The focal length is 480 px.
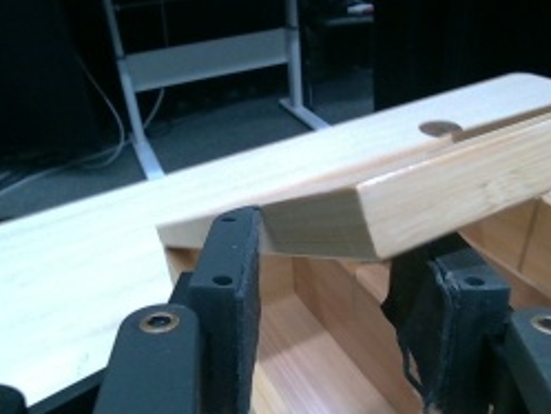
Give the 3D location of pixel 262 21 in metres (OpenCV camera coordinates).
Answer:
(-0.058, -0.817, 2.142)

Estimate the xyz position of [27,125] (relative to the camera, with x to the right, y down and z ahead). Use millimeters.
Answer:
(-953, -314, 1874)

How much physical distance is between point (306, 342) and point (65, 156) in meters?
1.992

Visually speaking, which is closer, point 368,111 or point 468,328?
point 468,328

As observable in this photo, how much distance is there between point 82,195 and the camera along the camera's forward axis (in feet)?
5.863

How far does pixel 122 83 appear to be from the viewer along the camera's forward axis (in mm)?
1919

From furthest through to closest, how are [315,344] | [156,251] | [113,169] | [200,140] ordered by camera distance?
1. [200,140]
2. [113,169]
3. [156,251]
4. [315,344]

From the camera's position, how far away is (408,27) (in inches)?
69.11

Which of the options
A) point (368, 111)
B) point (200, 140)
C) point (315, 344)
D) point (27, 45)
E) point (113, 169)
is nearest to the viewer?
point (315, 344)

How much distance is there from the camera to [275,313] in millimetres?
326

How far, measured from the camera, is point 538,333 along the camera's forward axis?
6.6 cm

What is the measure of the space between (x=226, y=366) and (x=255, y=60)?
2.228 meters

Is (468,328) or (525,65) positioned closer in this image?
(468,328)

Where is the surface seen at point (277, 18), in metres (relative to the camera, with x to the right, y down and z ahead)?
(0.011, -0.837, 2.167)

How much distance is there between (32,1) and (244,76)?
3.658 feet

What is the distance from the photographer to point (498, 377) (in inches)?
2.78

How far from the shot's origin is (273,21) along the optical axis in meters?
2.165

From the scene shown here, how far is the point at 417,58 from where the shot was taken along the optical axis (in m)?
1.763

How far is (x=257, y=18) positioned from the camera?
2127mm

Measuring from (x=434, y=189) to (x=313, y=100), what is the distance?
2.527m

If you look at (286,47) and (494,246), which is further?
(286,47)

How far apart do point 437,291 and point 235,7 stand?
85.56 inches

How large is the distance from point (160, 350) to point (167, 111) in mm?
2383
